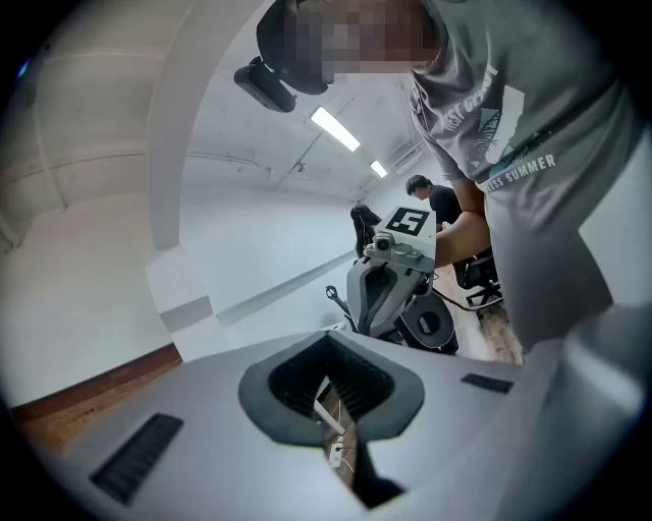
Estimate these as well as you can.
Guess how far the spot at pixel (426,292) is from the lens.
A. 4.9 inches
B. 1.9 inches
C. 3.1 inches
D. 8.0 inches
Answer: D
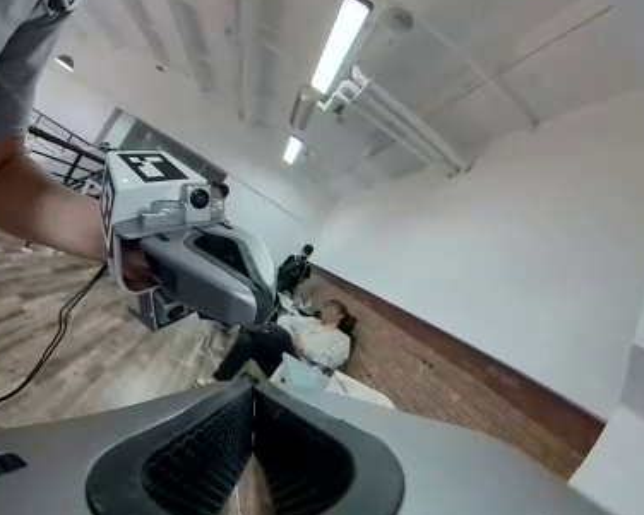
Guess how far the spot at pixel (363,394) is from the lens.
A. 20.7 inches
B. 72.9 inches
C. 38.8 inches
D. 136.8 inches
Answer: C
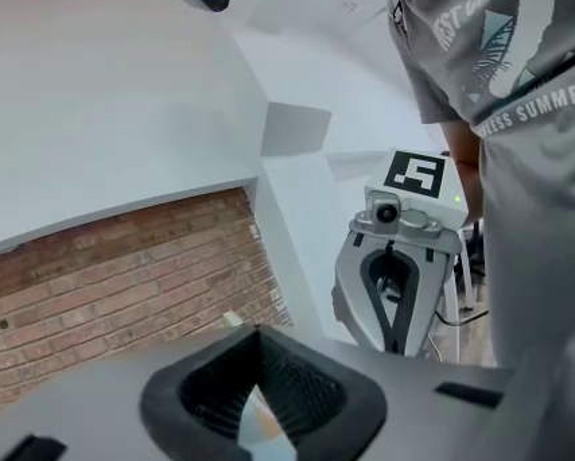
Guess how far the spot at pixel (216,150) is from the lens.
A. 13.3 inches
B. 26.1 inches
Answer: B
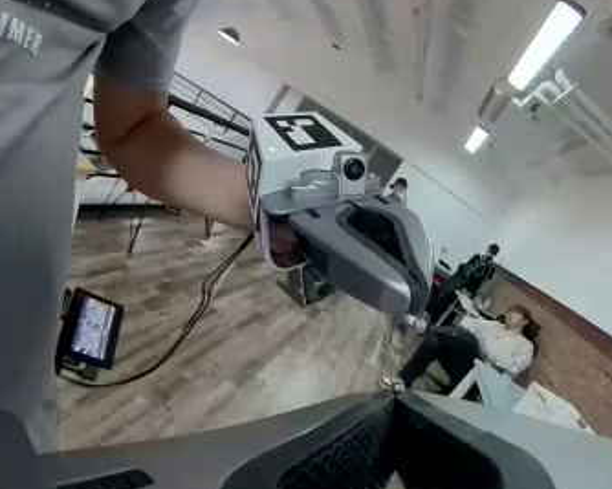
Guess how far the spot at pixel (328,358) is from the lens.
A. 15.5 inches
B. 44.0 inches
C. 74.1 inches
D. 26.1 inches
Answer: C
